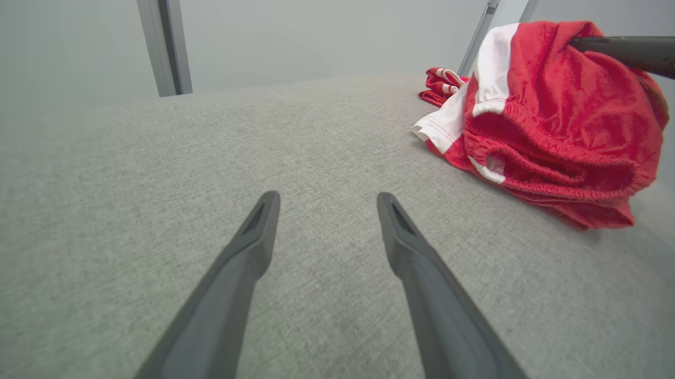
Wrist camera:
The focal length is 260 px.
Input: is the spot at (220, 235) behind the spot at (56, 23) depth-wise
Output: no
Input: How much more depth does the spot at (531, 81) have than the spot at (123, 222)? Reply in plain English.
Output: 82 mm farther.
Input: For this image, is the camera closer to the spot at (288, 363) or not, when compared with the spot at (435, 274)?
Output: no
Input: distance camera the spot at (45, 156)
Reply in plain English.
Output: The depth is 153 mm.
